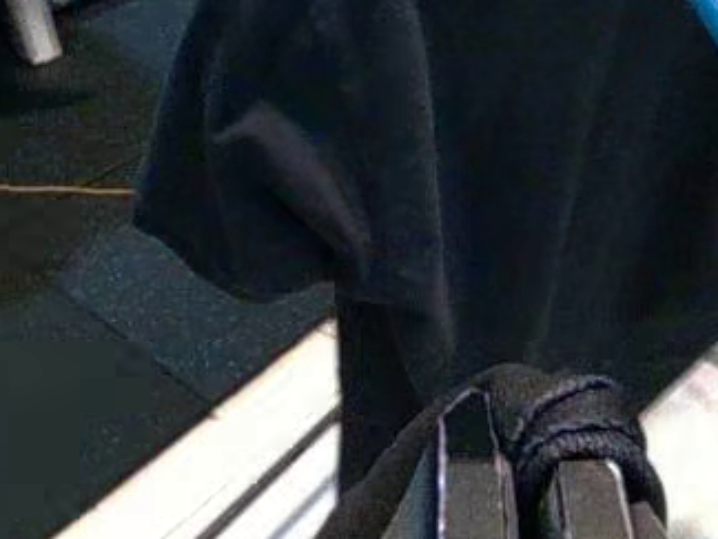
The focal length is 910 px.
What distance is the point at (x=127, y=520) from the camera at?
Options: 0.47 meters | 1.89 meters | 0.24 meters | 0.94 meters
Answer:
0.94 meters
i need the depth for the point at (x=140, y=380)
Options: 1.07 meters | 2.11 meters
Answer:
1.07 meters
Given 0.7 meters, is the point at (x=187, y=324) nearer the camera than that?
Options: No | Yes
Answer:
No
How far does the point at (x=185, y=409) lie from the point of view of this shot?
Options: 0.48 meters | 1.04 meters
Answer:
1.04 meters
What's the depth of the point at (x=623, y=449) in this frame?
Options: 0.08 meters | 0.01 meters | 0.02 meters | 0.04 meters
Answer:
0.08 meters
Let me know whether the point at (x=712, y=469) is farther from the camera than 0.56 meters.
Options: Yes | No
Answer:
Yes
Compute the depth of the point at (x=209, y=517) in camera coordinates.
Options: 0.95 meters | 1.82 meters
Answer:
0.95 meters
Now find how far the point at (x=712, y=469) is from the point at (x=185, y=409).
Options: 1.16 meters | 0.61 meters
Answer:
0.61 meters
